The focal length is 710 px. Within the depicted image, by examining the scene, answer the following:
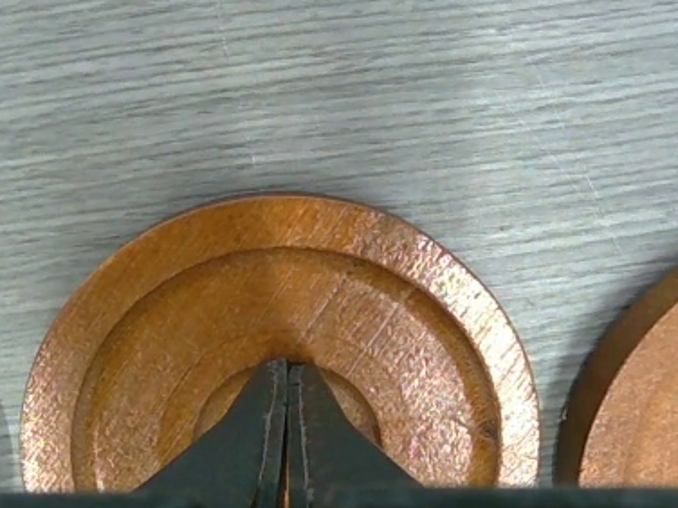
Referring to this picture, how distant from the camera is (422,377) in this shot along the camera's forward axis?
0.151m

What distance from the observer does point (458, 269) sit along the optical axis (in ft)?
0.473

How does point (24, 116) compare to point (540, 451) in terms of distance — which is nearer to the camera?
point (24, 116)

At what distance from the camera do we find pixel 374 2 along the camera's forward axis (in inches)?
5.65

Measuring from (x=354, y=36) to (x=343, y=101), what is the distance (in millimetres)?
13

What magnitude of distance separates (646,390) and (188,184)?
10.4 centimetres

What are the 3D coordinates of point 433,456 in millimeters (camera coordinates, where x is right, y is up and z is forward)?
(21, -44, 153)

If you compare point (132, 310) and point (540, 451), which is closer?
point (132, 310)

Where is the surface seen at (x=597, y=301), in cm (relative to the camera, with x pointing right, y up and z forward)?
(5.7, -1.1, 15.8)

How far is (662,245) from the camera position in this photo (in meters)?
0.158

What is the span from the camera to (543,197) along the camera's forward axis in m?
0.153

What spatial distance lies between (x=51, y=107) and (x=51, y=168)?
1.2 centimetres

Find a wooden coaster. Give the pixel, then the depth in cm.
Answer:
(379,341), 14.9 cm

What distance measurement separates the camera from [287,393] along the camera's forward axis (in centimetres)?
12.3

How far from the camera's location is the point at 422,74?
5.78 inches

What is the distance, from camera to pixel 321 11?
5.62 inches

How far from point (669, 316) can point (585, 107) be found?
0.151ft
